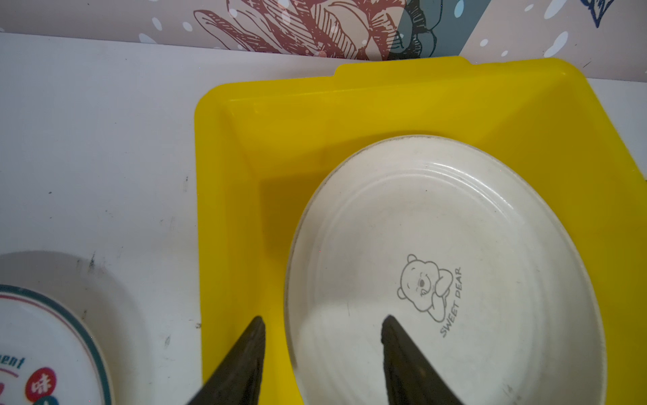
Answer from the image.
Determine if the thin-rimmed white plate at x=430, y=239 sits right or left of the yellow bin at x=277, y=131 in the picture.
Options: right | left
right
Which vertical direction in the image leads the gripper toward the yellow bin at x=277, y=131?
Options: down | up
up
Would the gripper's fingertips be short of the thin-rimmed white plate at x=430, y=239 after a 6 cm push forward?
Options: Yes | No
Yes
i'm wondering: would 6 cm forward leave the fingertips short of the yellow bin at x=277, y=131?
Options: No | Yes
Yes
